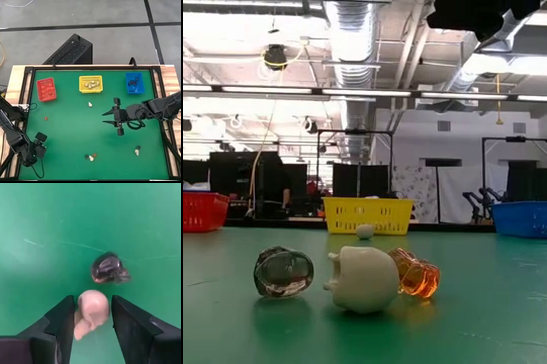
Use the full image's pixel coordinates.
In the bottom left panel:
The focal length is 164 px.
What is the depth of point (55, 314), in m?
0.077
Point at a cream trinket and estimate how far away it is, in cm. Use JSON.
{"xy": [92, 310], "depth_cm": 10.0}
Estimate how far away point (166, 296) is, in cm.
11.9
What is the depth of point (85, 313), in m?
0.101
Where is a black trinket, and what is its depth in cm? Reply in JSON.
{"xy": [109, 269], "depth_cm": 10.1}
